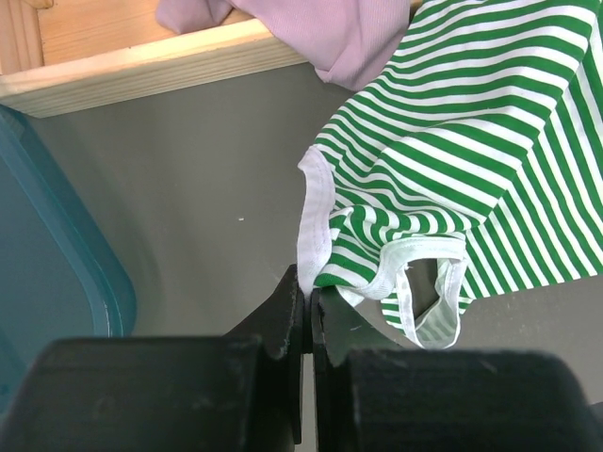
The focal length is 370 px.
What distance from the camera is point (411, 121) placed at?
0.682ft

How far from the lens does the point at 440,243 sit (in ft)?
0.555

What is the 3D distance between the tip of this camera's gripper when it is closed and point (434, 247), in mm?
61

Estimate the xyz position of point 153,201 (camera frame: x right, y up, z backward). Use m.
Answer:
(-0.135, 0.022, -0.322)

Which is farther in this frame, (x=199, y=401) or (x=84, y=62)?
(x=84, y=62)

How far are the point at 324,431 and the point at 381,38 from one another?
0.804 feet

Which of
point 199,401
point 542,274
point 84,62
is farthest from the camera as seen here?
point 84,62

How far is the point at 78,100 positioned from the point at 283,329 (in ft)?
1.062

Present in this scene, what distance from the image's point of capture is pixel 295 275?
12.8 centimetres

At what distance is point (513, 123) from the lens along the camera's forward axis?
16.2cm

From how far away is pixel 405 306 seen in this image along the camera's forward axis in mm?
272

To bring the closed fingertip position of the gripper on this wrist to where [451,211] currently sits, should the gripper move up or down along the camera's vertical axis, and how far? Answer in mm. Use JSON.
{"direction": "up", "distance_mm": 26}

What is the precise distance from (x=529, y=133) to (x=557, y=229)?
0.110 m

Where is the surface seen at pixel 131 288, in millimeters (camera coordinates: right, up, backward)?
(-151, -53, -315)

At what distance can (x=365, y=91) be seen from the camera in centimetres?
23.8

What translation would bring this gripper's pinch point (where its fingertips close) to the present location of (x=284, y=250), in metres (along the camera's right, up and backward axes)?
(-0.020, -0.001, -0.162)

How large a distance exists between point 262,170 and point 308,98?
7.3 cm

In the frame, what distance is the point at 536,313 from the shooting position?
291 mm

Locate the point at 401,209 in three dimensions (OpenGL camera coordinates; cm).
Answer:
(4.5, 0.8, -17.2)

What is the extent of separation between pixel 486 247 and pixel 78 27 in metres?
0.390

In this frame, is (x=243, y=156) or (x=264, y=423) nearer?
(x=264, y=423)

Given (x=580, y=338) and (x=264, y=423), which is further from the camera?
(x=580, y=338)

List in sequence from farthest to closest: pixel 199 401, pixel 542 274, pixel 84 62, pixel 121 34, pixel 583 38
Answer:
pixel 121 34
pixel 84 62
pixel 542 274
pixel 583 38
pixel 199 401

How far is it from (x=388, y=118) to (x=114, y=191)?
24.7 centimetres

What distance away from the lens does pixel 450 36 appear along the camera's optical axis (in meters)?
0.208

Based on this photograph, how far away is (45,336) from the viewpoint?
0.329 m

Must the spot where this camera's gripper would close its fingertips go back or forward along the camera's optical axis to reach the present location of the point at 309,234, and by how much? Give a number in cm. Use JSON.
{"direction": "back", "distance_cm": 2.1}
